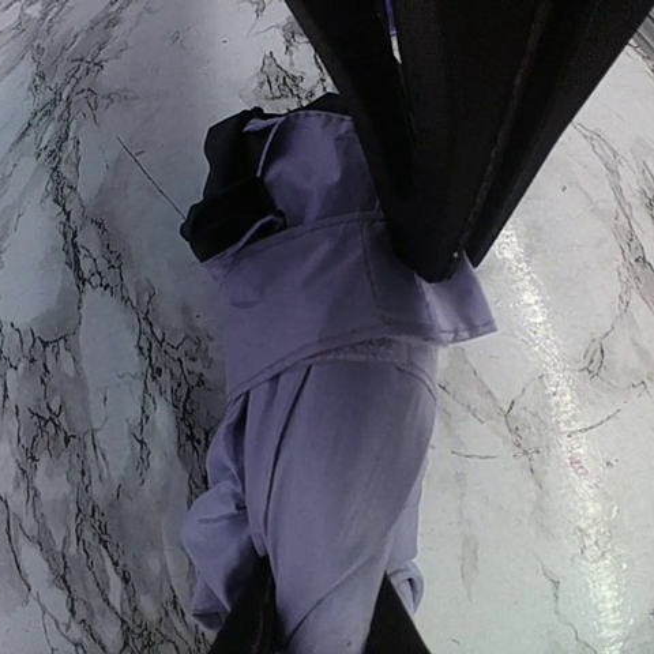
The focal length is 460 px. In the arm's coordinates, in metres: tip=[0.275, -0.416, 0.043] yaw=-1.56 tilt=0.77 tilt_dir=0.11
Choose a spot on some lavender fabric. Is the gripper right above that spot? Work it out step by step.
Lavender fabric: at (334, 330)
Going straight down, the gripper lands at: (318, 575)
Offset right in the image ≈ 0.007 m
Offset up in the image ≈ 0.048 m
Image right, in the arm's axes = (cos(yaw), sin(yaw)) = (cos(-1.56), sin(-1.56)) = (0.011, -1.000)
Image up, in the arm's axes = (-sin(yaw), cos(yaw)) = (1.000, 0.011)
Move = offset right × image right + offset up × image up = 0.007 × (0.011, -1.000) + 0.048 × (1.000, 0.011) = (0.048, -0.006) m
Goal = tip + move = (0.275, -0.416) + (0.048, -0.006) = (0.323, -0.422) m
Length of the move = √(0.048² + (-0.006)²) = 0.048 m
Lined up (within 0.02 m)? 0.048 ≥ 0.02, so no
